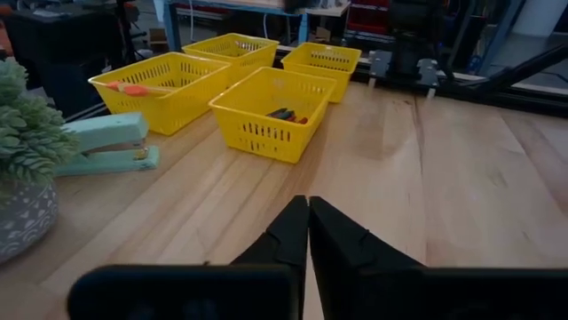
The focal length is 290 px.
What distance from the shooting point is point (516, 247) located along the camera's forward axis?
246 millimetres

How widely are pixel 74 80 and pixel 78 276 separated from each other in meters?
1.977

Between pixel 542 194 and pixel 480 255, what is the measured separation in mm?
146

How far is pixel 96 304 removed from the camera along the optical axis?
3.6 cm

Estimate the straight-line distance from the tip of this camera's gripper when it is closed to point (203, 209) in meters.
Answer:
0.170

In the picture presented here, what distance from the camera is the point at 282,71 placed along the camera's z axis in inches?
15.98

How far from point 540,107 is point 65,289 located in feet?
2.245

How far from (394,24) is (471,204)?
357mm

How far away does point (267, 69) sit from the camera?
1.339 feet

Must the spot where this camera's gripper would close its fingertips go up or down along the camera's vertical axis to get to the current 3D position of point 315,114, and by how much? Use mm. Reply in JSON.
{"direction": "up", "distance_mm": 70}

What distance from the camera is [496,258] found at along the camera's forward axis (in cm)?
23.5

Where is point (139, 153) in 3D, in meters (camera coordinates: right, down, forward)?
(-0.150, -0.010, 0.294)

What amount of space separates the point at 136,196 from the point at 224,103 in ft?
0.450

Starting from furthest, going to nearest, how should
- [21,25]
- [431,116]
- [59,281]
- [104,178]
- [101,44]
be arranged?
1. [101,44]
2. [21,25]
3. [431,116]
4. [104,178]
5. [59,281]

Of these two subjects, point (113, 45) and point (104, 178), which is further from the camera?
point (113, 45)

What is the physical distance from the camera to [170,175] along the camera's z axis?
0.291 meters

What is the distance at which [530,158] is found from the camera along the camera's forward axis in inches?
14.51

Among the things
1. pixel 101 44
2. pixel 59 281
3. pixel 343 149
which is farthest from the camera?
pixel 101 44

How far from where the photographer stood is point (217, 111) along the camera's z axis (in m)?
0.303

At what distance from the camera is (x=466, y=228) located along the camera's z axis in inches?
10.27

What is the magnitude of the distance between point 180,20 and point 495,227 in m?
3.154

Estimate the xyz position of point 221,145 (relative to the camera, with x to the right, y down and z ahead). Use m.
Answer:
(-0.077, -0.021, 0.343)

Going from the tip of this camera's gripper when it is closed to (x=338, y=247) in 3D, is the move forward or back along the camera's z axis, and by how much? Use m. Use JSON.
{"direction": "back", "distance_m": 0.041}

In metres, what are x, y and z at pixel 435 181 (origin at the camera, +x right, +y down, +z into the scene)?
(0.164, 0.021, 0.315)

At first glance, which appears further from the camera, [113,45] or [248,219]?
[113,45]

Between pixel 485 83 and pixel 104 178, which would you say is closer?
pixel 104 178

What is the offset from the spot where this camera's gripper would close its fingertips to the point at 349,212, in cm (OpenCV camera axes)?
(4.8, 2.7, 15.7)
